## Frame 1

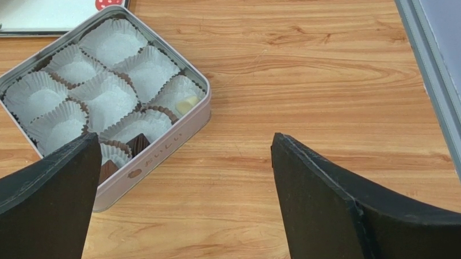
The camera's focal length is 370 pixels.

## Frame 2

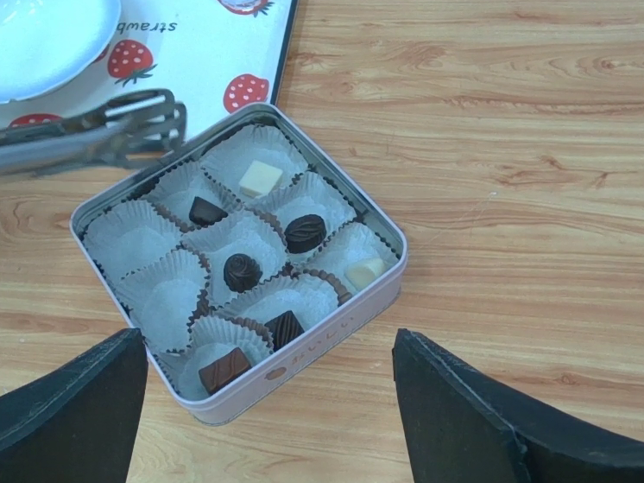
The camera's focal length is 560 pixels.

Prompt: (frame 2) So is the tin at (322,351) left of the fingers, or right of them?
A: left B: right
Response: B

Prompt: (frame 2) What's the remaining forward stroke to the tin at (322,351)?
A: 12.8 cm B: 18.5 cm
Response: A

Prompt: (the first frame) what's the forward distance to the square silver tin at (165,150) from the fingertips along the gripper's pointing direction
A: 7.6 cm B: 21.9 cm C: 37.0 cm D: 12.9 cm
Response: D

